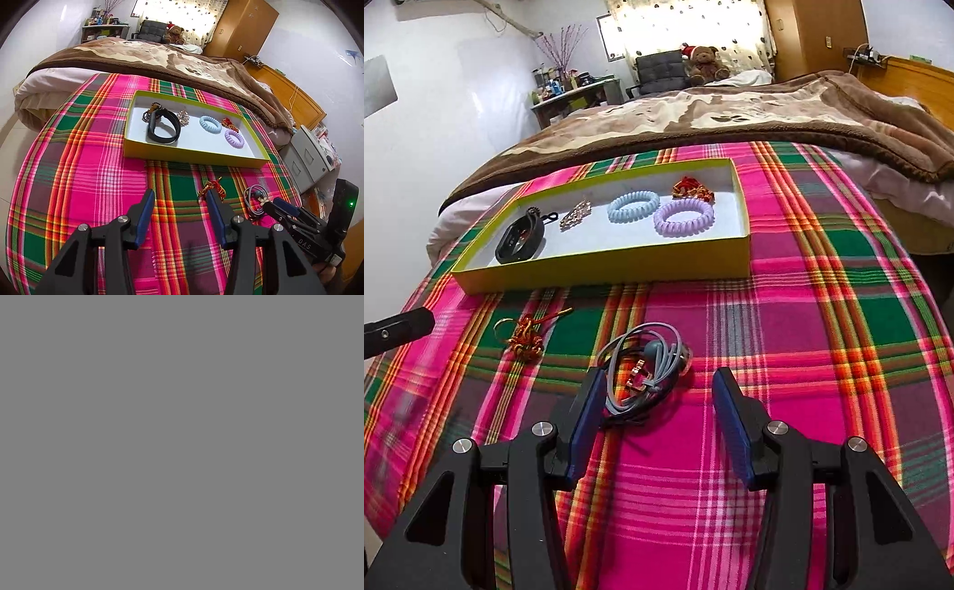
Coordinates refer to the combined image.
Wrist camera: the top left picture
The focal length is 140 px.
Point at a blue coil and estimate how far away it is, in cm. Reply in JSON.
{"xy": [210, 124], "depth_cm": 30.7}
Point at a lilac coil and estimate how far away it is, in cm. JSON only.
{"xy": [234, 138], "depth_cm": 30.7}
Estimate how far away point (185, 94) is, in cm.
37.4
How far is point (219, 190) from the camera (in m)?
0.181
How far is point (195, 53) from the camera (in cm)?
182.1
